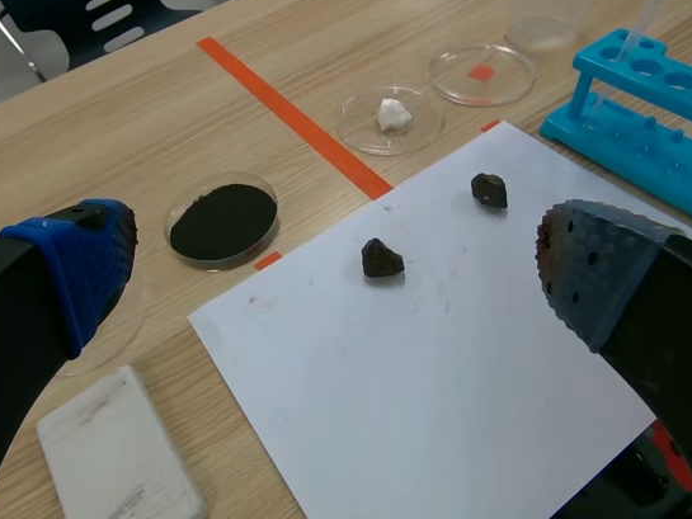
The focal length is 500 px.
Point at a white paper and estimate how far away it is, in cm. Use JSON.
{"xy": [436, 395], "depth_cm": 27.4}
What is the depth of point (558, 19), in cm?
44.5
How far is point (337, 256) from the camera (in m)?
0.35
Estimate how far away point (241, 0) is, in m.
0.62
